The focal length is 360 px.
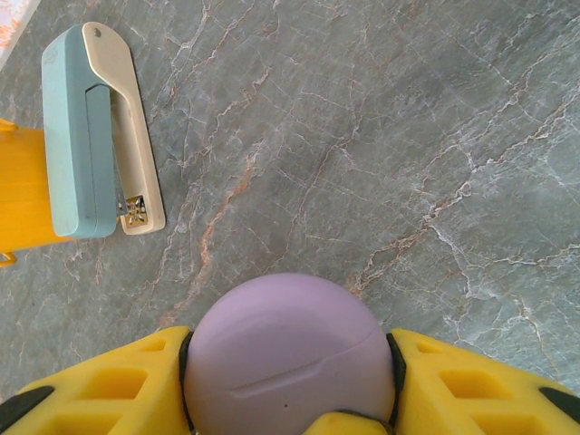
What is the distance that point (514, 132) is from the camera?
15.6cm

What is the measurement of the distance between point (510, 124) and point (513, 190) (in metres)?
0.03

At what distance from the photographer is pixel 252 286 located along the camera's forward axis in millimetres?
80

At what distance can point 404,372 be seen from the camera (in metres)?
0.07

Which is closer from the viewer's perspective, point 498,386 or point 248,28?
point 498,386

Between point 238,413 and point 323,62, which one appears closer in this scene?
point 238,413

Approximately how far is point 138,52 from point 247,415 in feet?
0.91

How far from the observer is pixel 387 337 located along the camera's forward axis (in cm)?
8.4

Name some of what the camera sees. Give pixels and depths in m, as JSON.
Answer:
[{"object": "lilac charging case", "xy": [288, 358], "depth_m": 0.072}]

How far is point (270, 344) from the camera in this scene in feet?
0.24

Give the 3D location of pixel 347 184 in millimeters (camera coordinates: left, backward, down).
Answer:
(-30, -198, -17)

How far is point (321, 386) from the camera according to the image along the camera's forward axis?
72mm

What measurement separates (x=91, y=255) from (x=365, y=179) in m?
0.27

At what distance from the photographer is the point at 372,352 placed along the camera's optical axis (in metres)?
0.07

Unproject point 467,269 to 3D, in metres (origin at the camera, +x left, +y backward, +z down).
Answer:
(-0.085, -0.173, 0.027)

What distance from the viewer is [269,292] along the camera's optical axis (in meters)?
0.08

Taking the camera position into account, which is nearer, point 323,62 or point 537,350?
point 537,350

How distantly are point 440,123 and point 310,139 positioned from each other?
7.1cm
